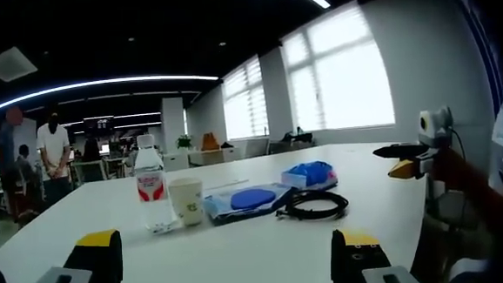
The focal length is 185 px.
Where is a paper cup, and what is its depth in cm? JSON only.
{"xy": [187, 200], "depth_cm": 32.0}
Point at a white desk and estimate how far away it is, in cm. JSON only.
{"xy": [243, 274], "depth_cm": 17.6}
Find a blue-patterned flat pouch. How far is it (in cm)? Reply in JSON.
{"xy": [248, 201], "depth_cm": 39.2}
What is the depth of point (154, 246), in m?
0.247
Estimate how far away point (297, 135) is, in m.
2.709
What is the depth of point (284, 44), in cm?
323.5
